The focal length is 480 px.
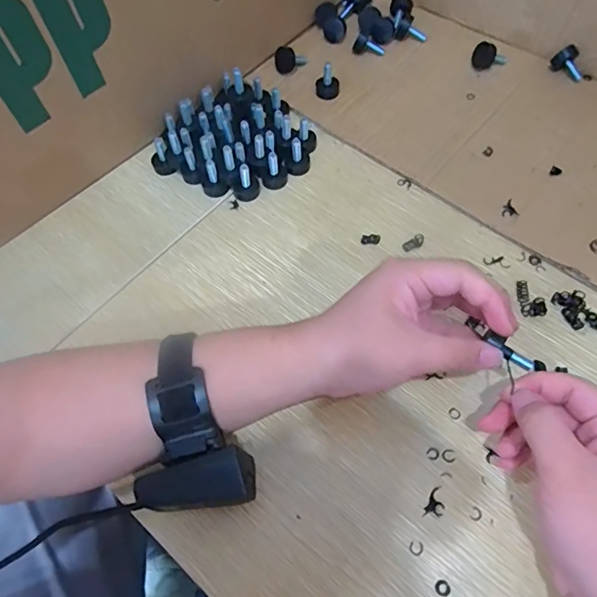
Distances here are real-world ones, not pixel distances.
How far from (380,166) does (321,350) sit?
0.804 ft

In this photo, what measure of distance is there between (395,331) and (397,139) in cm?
26.7

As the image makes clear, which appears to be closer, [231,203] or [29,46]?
[29,46]

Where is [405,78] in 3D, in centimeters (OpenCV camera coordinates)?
(11.5, -23.7, 51.5)

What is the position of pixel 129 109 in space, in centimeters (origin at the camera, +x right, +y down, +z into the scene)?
(-15.4, -17.2, 43.7)

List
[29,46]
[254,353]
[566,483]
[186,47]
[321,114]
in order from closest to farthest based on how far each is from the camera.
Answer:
[566,483] < [254,353] < [29,46] < [186,47] < [321,114]

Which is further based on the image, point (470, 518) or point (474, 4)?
point (474, 4)

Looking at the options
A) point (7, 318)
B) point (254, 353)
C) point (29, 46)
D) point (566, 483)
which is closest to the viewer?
point (566, 483)

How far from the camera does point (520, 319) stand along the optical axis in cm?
37.6

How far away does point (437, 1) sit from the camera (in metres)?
0.557

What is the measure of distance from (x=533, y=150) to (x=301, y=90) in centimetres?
24.0

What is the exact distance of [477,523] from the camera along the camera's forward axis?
0.310 metres

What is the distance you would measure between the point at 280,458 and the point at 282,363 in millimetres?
82

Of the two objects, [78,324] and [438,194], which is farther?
[438,194]

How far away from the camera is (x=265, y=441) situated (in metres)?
0.336

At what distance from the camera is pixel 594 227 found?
1.338ft

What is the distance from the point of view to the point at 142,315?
396 mm

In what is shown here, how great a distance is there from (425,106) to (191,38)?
0.238 meters

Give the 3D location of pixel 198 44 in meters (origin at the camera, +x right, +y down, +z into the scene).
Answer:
(-0.094, -0.238, 0.450)

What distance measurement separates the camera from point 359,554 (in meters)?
0.304

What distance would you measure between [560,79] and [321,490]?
47.1cm

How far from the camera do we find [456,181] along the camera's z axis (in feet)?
1.441

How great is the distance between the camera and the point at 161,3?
399 millimetres
